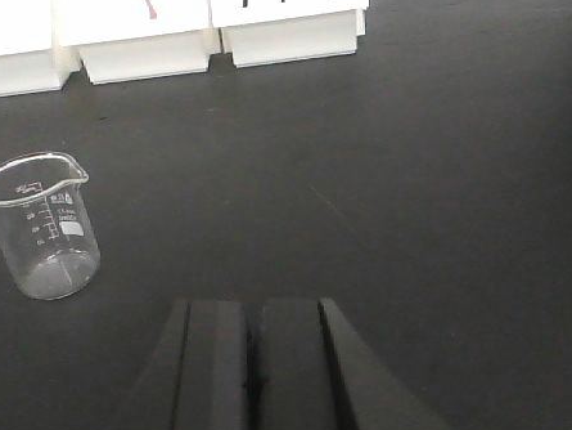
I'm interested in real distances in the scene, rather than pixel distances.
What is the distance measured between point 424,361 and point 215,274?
5.26 inches

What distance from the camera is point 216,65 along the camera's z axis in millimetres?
678

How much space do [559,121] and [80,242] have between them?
1.176ft

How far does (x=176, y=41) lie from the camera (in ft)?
2.10

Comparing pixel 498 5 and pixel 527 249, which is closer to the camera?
pixel 527 249

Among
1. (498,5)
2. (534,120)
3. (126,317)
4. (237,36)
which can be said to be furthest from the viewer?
(498,5)

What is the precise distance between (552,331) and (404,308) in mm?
70

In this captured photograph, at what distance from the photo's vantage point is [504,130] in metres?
0.49

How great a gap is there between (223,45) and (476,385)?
1.654 feet

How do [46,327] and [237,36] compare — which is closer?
[46,327]

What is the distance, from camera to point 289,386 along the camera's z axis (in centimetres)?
9.4

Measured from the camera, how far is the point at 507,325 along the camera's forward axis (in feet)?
1.07

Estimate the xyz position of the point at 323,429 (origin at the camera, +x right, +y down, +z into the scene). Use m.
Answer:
(0.005, 0.028, 0.087)

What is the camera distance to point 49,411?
12.27 inches

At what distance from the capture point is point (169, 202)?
45.7 cm

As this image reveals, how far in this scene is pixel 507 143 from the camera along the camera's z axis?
472mm

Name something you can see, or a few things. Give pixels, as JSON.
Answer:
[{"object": "small clear glass beaker", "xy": [40, 224]}]

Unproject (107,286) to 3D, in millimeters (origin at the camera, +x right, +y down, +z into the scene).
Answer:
(-109, 43, 386)
